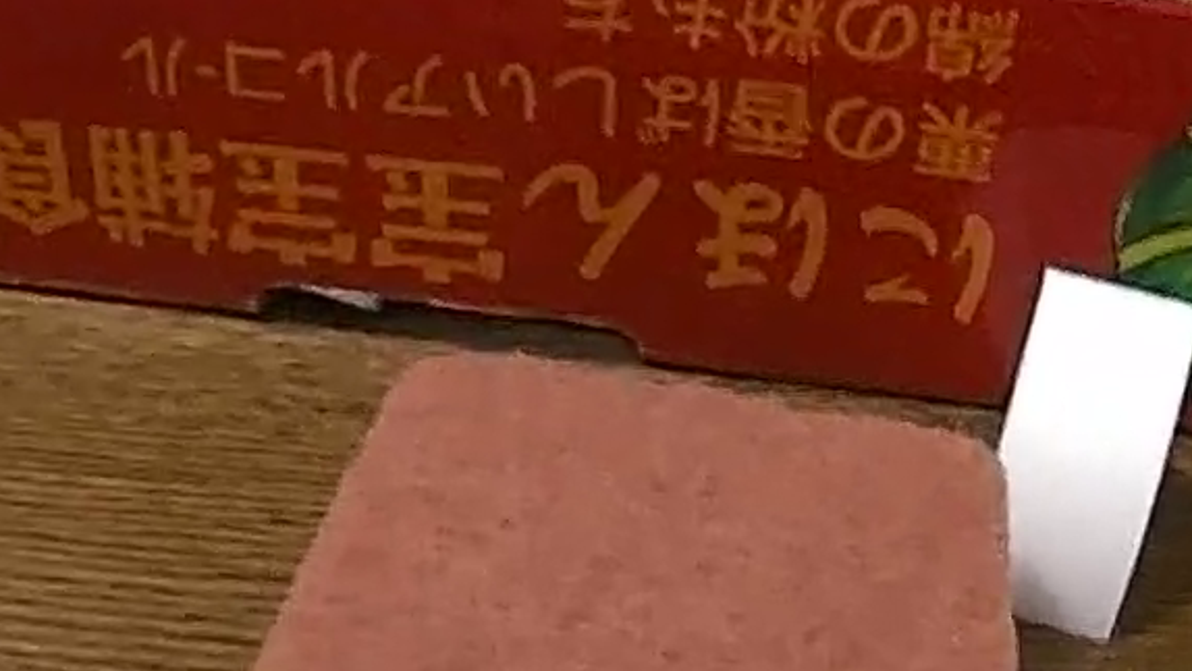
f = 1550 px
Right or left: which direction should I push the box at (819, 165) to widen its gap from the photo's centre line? right
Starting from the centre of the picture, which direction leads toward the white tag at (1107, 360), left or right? right
